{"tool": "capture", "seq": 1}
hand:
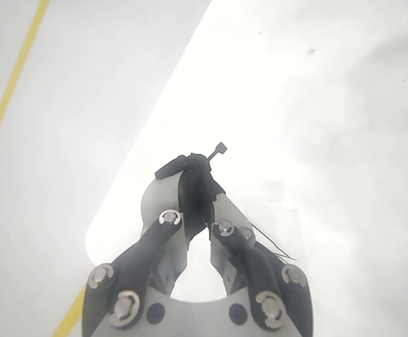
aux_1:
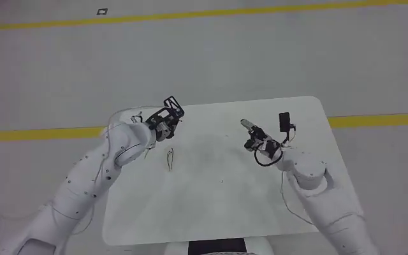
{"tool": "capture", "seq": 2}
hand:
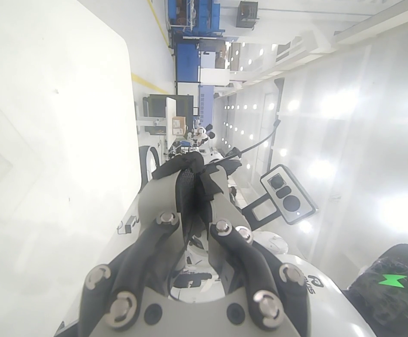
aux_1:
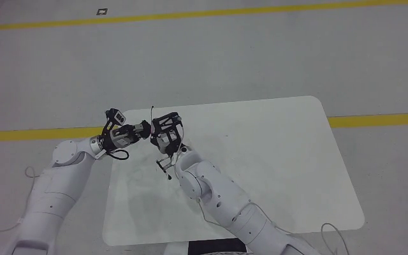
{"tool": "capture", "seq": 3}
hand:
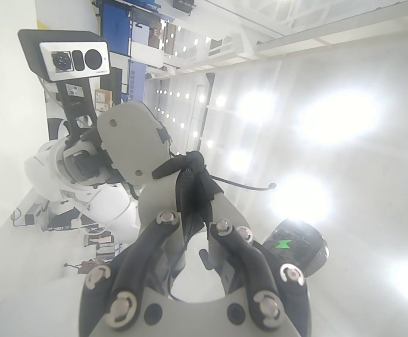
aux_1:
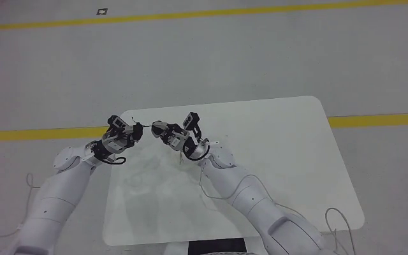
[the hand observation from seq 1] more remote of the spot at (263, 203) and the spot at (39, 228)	The spot at (39, 228)
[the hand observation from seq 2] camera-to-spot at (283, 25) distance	15.9 feet
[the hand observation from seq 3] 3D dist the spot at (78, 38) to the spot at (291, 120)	16.8 feet
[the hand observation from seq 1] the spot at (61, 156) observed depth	4.6 feet
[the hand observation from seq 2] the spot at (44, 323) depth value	1.0 feet
